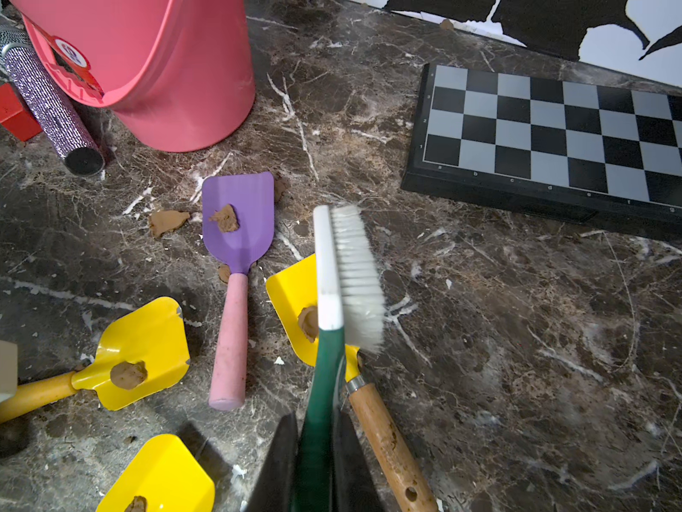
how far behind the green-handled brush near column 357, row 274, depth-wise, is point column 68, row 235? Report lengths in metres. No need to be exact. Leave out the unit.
0.14

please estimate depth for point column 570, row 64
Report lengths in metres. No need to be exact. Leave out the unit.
0.39

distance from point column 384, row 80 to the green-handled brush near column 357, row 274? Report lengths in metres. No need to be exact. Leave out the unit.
0.32

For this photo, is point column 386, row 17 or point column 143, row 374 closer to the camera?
point column 143, row 374

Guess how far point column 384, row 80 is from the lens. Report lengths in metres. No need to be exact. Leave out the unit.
0.37

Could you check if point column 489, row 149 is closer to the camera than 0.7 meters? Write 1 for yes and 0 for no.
1

